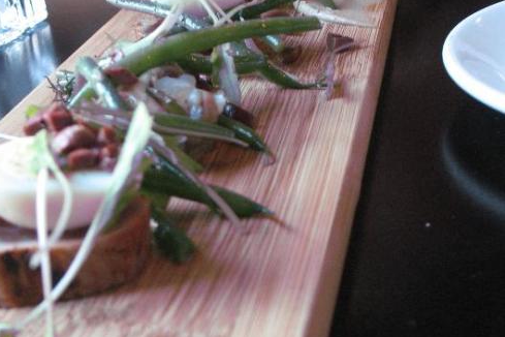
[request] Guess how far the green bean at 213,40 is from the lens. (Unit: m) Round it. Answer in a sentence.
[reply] Looking through the camera, the green bean at 213,40 is about 0.55 m away.
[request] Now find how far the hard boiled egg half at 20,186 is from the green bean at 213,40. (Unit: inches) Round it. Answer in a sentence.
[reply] Going straight from the green bean at 213,40 to the hard boiled egg half at 20,186 covers 5 in.
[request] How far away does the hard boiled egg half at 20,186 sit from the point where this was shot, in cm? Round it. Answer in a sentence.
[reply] From the lens, the hard boiled egg half at 20,186 is about 44 cm away.
